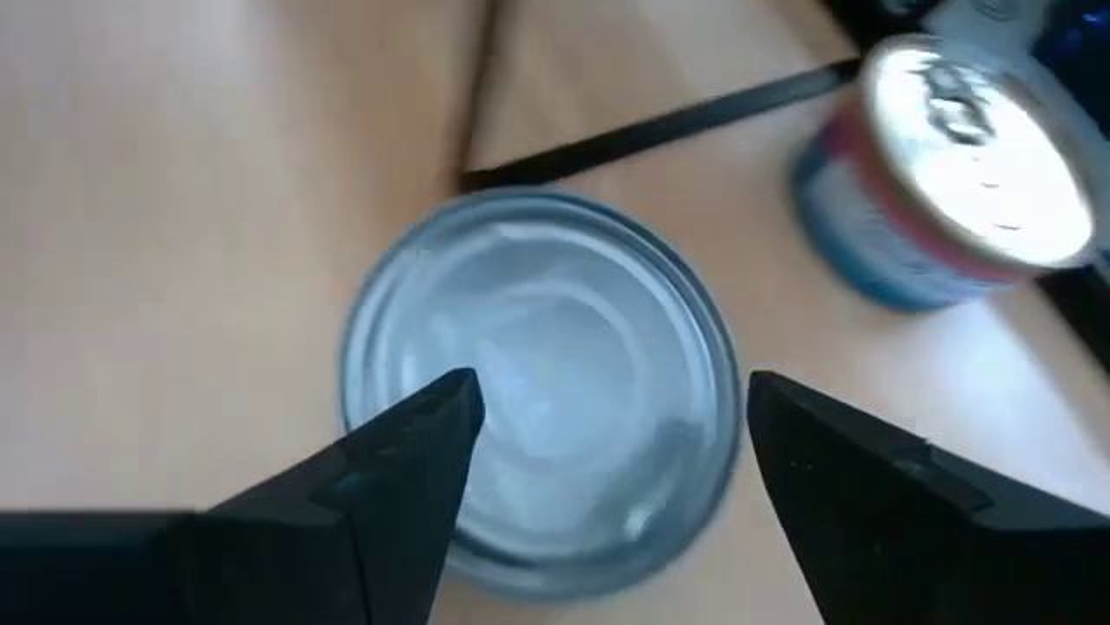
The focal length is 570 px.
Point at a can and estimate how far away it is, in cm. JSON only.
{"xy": [942, 188], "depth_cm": 15.9}
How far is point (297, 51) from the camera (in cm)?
16.2
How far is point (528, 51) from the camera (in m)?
0.187
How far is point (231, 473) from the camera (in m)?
0.119
